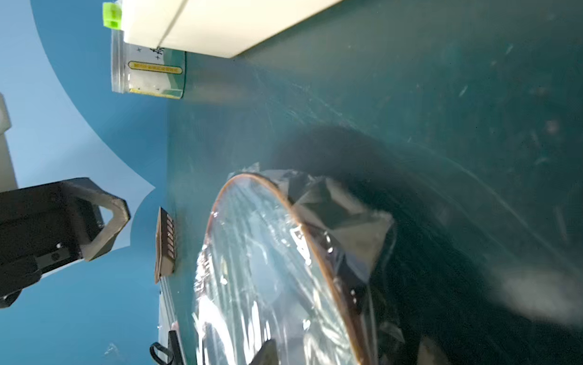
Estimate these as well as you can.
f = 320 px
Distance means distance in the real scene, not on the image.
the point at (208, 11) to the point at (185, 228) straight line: 14.4 inches.
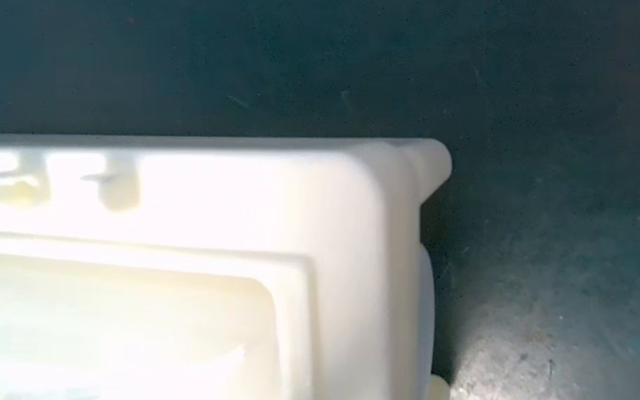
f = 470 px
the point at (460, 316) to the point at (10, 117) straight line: 7.6 inches.
